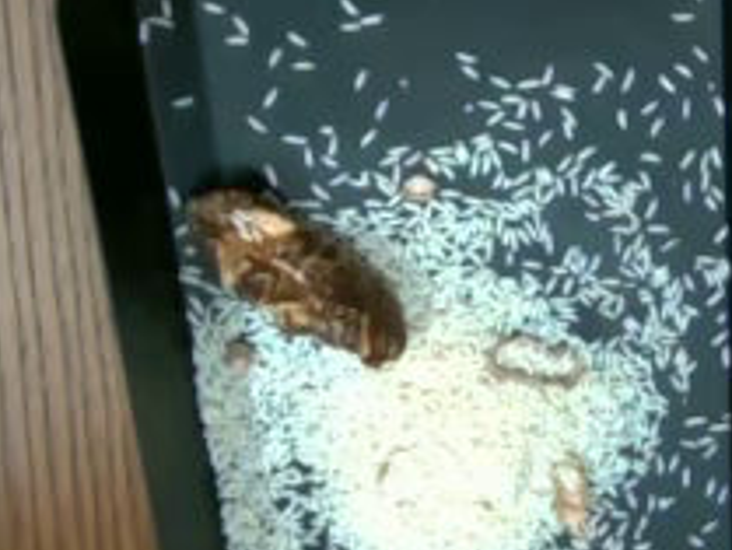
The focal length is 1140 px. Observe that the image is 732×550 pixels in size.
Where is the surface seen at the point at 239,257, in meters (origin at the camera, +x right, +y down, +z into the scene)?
(-0.036, -0.005, 0.336)

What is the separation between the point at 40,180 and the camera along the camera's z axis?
0.347 m

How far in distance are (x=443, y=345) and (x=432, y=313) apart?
0.011 meters

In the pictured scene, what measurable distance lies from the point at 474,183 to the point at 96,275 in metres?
0.118

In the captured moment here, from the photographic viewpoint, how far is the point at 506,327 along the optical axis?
0.350 m

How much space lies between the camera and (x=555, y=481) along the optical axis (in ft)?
1.200

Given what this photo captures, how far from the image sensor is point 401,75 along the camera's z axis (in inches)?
12.90

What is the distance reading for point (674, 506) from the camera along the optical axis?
36.8cm

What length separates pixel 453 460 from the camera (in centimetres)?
36.5

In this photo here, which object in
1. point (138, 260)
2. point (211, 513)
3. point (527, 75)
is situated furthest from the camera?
point (211, 513)

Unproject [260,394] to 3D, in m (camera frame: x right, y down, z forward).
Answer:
(-0.032, 0.037, 0.362)

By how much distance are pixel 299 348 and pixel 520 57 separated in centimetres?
11.1

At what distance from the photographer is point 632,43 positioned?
0.321 metres

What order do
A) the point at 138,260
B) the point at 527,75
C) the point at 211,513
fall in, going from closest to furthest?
the point at 527,75
the point at 138,260
the point at 211,513

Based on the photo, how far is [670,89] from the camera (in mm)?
325

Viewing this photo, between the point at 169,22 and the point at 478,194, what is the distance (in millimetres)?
101

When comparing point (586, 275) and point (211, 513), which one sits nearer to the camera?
point (586, 275)

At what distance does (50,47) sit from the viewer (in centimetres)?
33.4

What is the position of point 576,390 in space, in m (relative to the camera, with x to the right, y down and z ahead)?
(0.067, 0.036, 0.355)

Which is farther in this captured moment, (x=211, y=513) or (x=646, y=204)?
(x=211, y=513)

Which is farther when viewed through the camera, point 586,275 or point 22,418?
point 22,418

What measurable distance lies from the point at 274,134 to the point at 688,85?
0.398 feet

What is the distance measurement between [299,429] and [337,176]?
8.3 cm
